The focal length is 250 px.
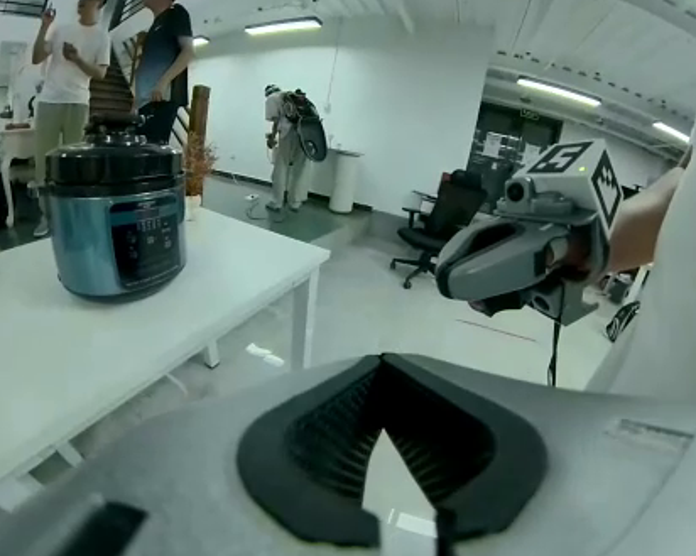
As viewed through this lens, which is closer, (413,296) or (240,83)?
(413,296)

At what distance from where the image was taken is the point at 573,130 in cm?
330.8

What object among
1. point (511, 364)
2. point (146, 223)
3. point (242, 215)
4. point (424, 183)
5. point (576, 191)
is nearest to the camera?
point (576, 191)

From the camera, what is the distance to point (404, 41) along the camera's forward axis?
221.2 centimetres

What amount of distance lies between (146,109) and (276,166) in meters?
1.474

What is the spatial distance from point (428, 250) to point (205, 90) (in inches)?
115.45

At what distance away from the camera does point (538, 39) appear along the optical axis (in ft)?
5.385

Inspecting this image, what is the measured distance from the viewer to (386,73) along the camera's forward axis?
2.469 metres

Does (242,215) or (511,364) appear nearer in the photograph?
(511,364)

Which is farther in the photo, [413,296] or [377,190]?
[377,190]

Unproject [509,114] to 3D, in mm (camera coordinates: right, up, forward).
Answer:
(3216, 3196, 3819)

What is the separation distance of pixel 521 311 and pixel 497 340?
2.077 feet

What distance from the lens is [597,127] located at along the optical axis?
2830 mm

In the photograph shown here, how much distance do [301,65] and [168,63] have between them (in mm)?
2503

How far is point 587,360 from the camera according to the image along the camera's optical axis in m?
1.447

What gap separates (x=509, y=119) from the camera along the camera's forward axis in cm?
386.7

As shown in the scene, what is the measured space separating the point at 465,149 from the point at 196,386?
10.441 feet

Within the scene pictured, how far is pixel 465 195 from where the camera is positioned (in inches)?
85.30

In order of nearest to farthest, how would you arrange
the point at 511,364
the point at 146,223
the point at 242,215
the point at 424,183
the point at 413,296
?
the point at 146,223, the point at 511,364, the point at 413,296, the point at 242,215, the point at 424,183

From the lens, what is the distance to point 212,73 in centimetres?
337.2

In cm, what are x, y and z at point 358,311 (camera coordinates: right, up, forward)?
(7.6, -24.1, 181.3)

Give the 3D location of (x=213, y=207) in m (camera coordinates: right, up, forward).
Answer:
(-1.467, 0.723, 2.540)

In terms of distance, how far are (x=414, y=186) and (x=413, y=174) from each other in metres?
0.148
